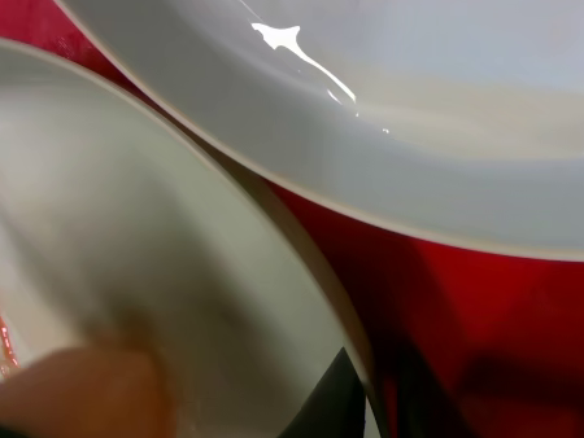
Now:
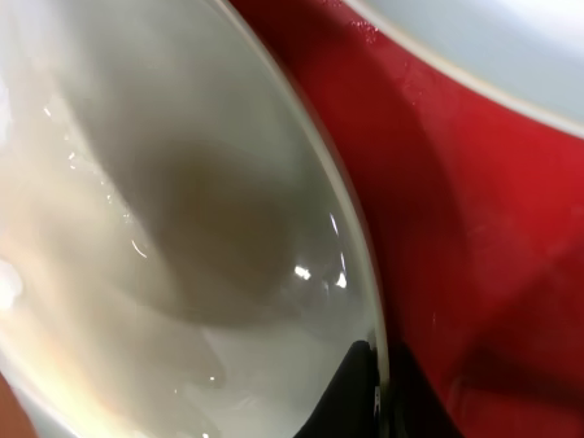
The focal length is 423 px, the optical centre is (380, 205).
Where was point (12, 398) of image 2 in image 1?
out of view
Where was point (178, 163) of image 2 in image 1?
[167, 260]
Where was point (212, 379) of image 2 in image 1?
out of view
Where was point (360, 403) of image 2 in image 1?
on the gripper
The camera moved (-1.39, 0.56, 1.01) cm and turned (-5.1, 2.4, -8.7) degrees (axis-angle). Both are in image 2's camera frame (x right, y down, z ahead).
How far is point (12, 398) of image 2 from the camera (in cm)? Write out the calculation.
Same point in image 1: out of view, so can't triangulate
Estimated depth ~ 14.9 cm
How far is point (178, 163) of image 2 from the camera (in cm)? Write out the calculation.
Same point in image 1: (167, 260)
Lens distortion: small
Without the rotation = (167, 260) rotated by (5.1, -2.4, 8.7) degrees = (142, 188)
Parallax in x = 142 - 178 = -36 px
Pixels from centre = 142 - 380 = -238 px
Depth = (focal length * move right - pixels from centre * move ahead) / parallax = (423 * (-1.39) - (-238) * 1.01) / (-36) = (-587.97 - (-240.38)) / (-36) = -347.59 / (-36) = 9.7 cm
